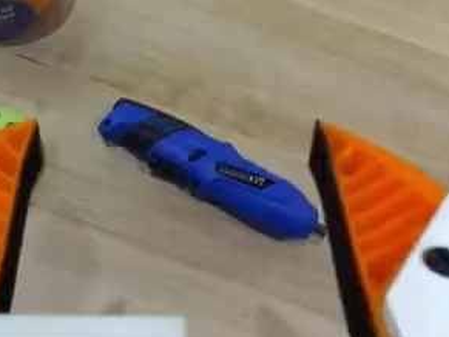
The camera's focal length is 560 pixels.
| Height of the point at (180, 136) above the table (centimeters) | 4 |
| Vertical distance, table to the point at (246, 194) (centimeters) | 4 |
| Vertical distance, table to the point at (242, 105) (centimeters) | 0 |
